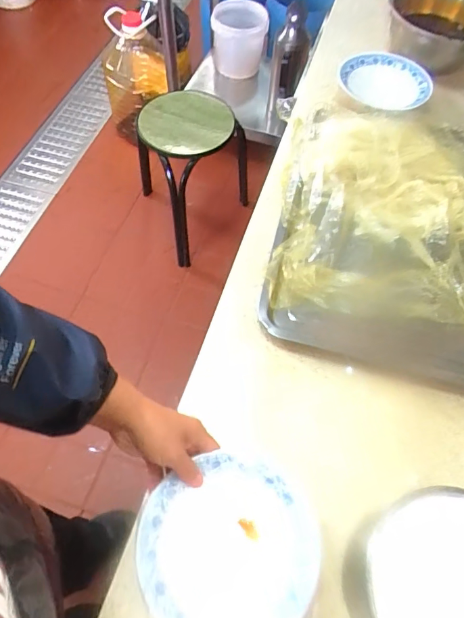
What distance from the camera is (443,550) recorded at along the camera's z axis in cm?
36.8

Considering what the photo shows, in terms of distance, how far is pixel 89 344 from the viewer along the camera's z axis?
372 millimetres

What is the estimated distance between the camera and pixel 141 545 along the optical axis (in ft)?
1.348

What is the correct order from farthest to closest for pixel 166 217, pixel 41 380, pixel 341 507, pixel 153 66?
pixel 153 66
pixel 166 217
pixel 341 507
pixel 41 380

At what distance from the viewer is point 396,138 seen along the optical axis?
2.172 ft

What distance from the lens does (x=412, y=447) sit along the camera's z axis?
516mm

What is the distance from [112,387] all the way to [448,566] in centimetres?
32.2

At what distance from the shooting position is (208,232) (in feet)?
4.960

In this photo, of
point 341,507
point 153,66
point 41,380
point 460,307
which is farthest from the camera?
point 153,66

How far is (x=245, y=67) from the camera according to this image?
177.5 centimetres

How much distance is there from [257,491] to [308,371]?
0.171m

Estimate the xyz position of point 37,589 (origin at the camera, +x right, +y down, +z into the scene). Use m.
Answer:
(-0.149, 0.215, 0.337)

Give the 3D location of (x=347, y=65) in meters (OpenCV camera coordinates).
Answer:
(0.213, -0.450, 0.813)

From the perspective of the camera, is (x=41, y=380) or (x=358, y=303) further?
(x=358, y=303)

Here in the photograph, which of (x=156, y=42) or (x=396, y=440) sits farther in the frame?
(x=156, y=42)

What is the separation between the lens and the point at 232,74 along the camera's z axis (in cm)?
180.1

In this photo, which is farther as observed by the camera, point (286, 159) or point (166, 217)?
point (166, 217)

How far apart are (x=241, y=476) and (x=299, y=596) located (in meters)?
0.114

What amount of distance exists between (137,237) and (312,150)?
1.136m

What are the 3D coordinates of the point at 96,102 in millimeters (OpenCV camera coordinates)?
(-625, -952, 2024)

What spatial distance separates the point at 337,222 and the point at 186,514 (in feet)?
1.416

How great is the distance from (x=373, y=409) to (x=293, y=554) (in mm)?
199

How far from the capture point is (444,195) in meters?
0.652
